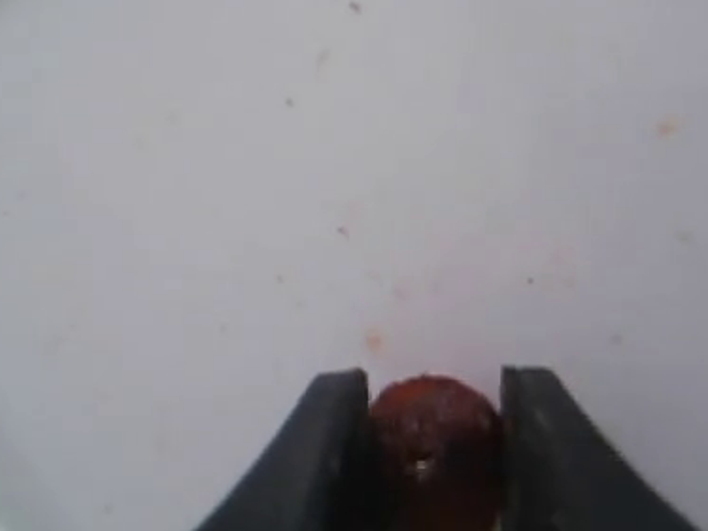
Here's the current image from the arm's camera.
real distance the single reddish-brown date located at 435,467 to the tray floor located at 576,121: 2 inches
the tray floor located at 576,121 z-depth: 5 inches
depth difference (the surface at 533,276 farther than the single reddish-brown date located at 435,467): 1 inch
the surface at 669,72 z distance from camera: 5 inches
the surface at 246,337 depth (from camera): 6 inches
distance from camera to the surface at 197,431: 6 inches
